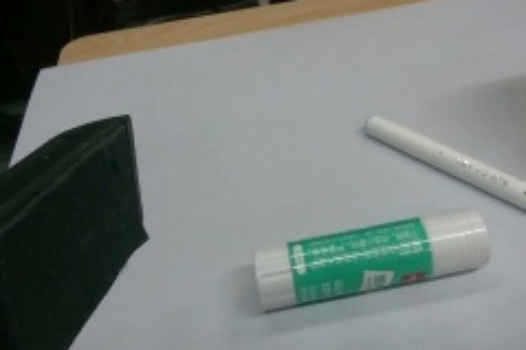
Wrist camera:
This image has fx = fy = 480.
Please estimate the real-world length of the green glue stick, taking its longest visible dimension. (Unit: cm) 9.5
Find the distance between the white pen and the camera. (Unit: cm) 23.9
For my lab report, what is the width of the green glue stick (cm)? 2.6
